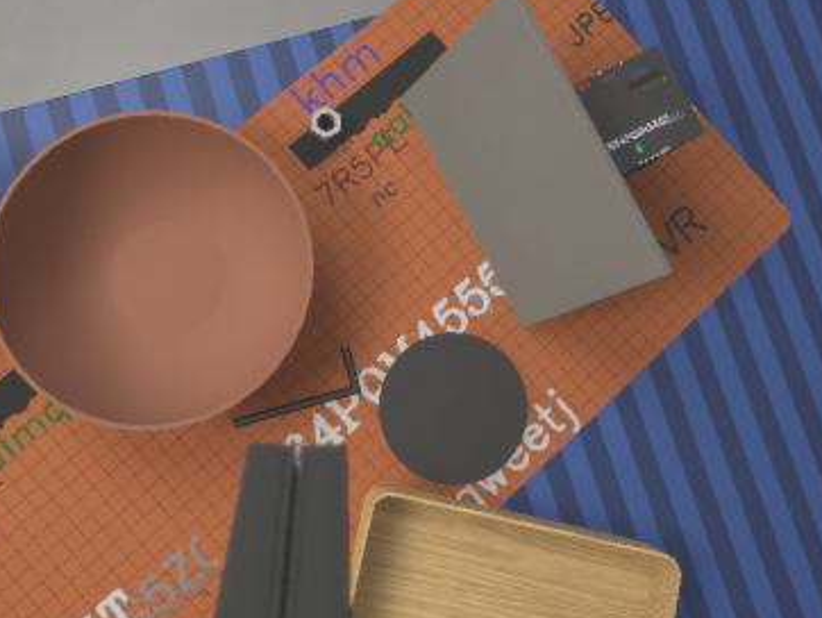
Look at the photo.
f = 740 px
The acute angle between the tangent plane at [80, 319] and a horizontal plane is 34°.
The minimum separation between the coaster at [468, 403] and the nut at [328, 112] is 0.149 m.
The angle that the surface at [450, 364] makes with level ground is 0°.
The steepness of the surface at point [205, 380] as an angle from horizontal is 47°.
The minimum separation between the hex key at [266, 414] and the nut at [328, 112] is 0.139 m.
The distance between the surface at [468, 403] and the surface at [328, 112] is 0.216 m.
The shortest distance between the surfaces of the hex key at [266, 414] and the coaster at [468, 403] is 0.012 m.
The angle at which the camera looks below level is 81°.
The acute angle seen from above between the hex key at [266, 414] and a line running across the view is 16°.
